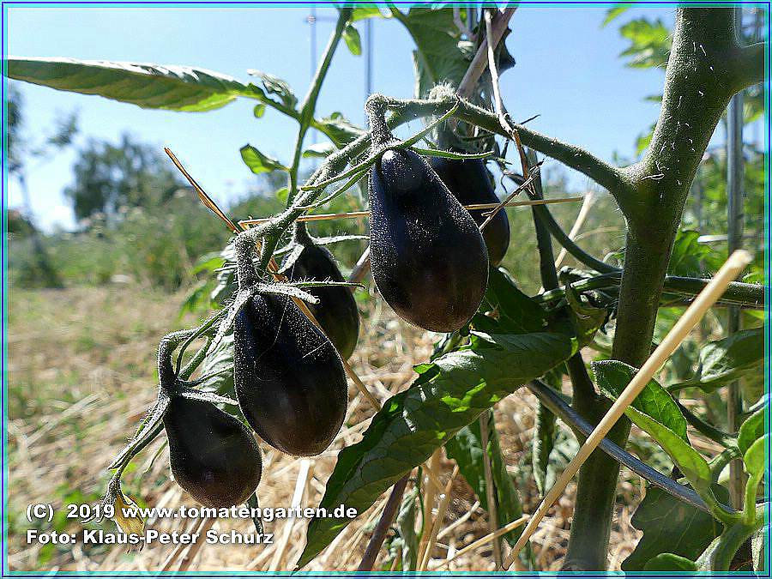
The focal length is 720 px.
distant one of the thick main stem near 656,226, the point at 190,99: The point at 190,99.
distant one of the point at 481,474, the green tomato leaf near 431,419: The point at 481,474.
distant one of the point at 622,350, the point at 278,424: The point at 622,350.
